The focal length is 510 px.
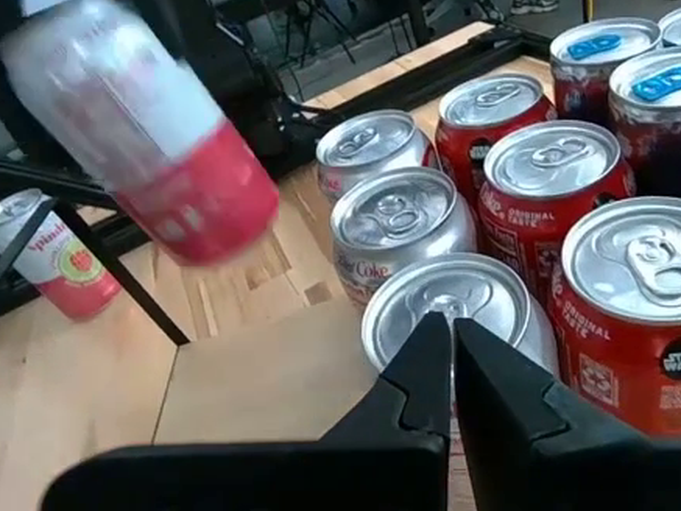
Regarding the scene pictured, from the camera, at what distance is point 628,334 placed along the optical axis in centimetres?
13.3

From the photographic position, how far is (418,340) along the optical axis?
0.290 feet

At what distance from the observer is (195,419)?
0.331m

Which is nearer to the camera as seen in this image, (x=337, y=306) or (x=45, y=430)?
(x=337, y=306)

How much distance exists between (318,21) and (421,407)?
3.850m

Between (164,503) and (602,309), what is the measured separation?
0.131 metres

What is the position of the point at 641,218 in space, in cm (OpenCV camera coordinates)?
(9.8, -1.2, 15.2)

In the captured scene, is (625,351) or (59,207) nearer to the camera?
(625,351)

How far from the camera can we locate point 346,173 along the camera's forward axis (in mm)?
247

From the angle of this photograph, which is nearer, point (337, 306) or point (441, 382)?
point (441, 382)

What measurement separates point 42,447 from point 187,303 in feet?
0.512

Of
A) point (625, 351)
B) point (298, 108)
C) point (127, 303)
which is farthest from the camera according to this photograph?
point (298, 108)

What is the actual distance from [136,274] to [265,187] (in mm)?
369

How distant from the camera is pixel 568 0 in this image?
2966 mm

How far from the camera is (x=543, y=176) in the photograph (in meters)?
0.187

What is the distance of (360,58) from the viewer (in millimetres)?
3323

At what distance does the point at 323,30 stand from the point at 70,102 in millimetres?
3593

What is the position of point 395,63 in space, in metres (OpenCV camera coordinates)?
(0.086, -0.299, 0.775)

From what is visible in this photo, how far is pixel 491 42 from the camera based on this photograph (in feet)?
2.225

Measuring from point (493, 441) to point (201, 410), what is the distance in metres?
0.293

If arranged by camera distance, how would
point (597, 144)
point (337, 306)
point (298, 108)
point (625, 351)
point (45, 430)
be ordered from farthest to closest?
point (298, 108)
point (45, 430)
point (337, 306)
point (597, 144)
point (625, 351)

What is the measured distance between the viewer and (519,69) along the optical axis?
629 mm

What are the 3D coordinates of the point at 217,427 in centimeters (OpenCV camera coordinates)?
(-7.3, 10.4, 32.0)
